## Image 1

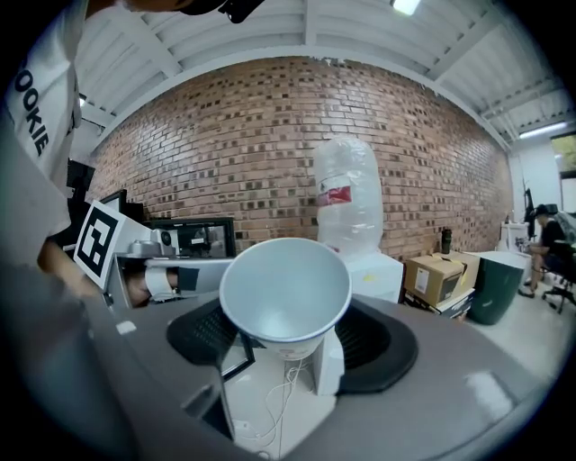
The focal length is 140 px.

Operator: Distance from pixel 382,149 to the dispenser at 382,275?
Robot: 85.5 cm
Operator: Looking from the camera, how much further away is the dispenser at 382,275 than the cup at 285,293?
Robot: 30.0 cm
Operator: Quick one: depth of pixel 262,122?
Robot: 76.0 cm
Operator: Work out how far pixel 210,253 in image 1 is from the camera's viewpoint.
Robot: 61.9 cm
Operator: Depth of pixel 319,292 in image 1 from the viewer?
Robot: 8.5 cm
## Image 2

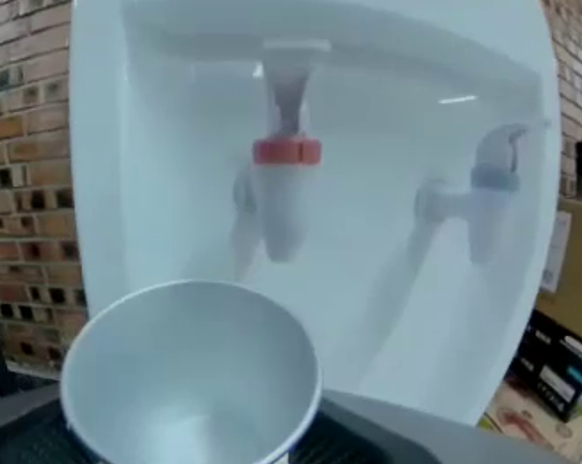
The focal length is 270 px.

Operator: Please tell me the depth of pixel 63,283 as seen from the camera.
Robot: 46.0 cm
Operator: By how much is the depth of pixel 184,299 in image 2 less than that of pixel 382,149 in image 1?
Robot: 67.4 cm
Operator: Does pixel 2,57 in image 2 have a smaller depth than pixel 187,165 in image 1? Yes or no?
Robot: yes
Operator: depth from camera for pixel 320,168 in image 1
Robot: 48.4 cm
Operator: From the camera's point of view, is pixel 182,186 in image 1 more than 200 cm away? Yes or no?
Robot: no
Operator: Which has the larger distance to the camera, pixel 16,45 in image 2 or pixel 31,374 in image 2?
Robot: pixel 31,374 in image 2
